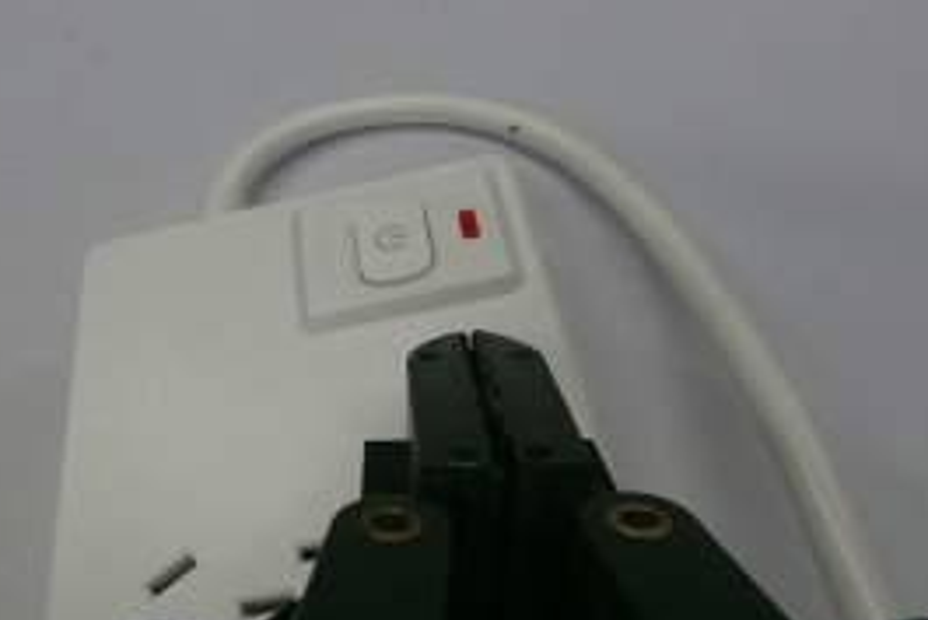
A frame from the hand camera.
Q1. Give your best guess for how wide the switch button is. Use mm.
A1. Just about 13 mm.

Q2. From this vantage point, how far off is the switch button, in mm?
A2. Roughly 134 mm from the viewpoint.

